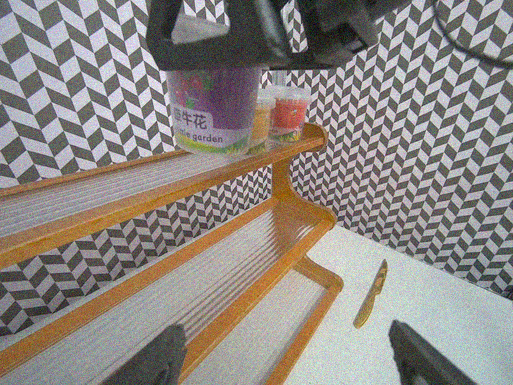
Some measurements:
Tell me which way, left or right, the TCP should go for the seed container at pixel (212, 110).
left
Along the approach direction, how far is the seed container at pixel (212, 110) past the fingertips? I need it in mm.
78
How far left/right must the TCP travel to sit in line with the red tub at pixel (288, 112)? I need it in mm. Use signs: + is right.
20
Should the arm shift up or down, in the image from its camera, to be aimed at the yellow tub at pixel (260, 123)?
up
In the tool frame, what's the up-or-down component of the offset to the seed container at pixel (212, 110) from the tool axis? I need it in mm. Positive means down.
-77
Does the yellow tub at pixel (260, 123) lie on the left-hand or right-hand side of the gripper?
left
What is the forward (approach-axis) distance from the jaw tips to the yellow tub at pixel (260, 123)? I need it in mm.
198
